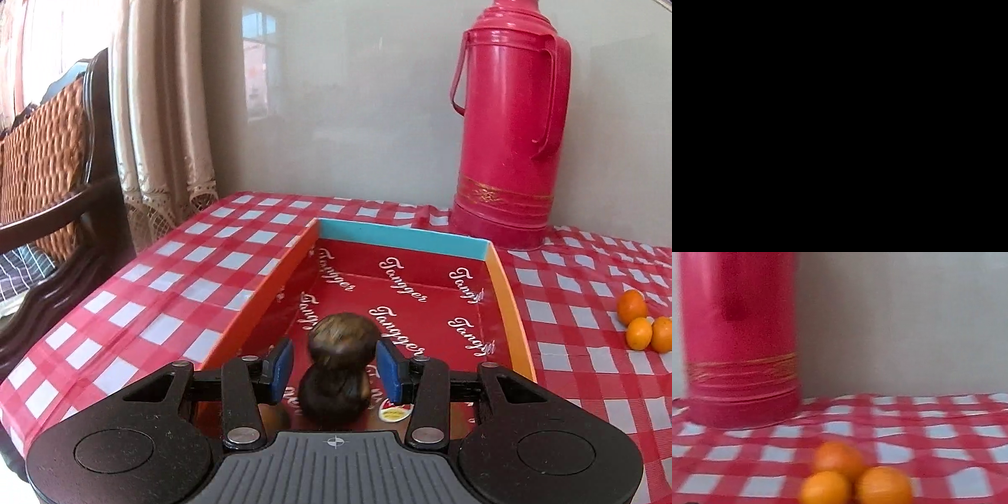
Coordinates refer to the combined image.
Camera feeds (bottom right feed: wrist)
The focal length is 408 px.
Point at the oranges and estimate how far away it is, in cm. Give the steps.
Position in the image: (884, 492)
Opposite edges: (855, 493), (914, 493)
Size in the image = 914 - 855 = 59 px
Actual size ≈ 4.0 cm
Depth = focal length × actual size / size in the image = 408 × 4.0 / 59 = 27.7 cm
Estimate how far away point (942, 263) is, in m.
0.531
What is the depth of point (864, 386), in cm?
58.5
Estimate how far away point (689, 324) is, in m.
0.440
